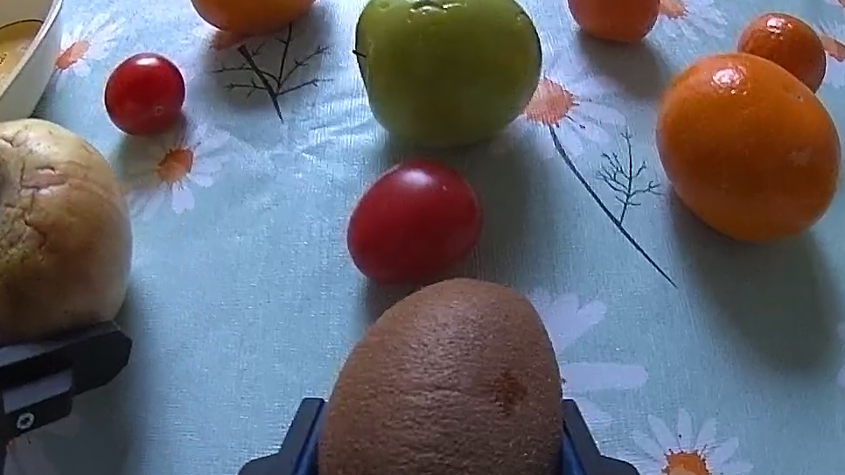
Measured across, the small red cherry tomato seen at (x=415, y=220) comes to 4 cm.
The distance from the camera to the brown kiwi comes out to 9 cm.
